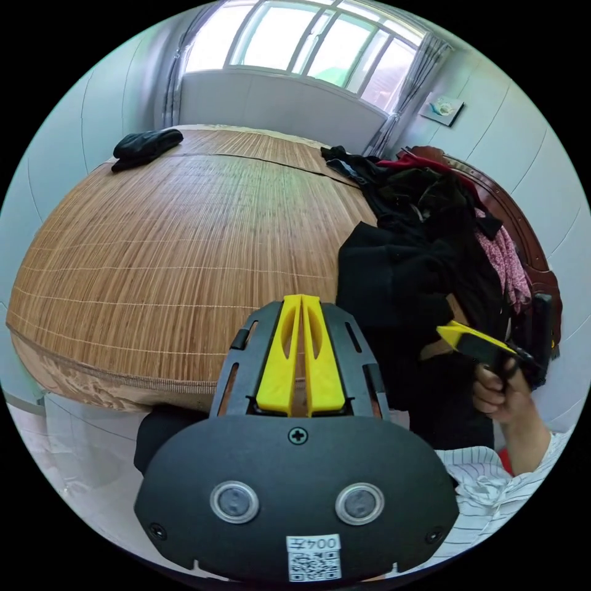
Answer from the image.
Need depth of the bare mat at pixel (x=154, y=245) from the camera. Answer "null" if you can't see it. -> 277 mm
depth from camera for the spot at (x=324, y=446) -> 44 mm
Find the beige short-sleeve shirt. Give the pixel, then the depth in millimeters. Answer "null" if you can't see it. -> null
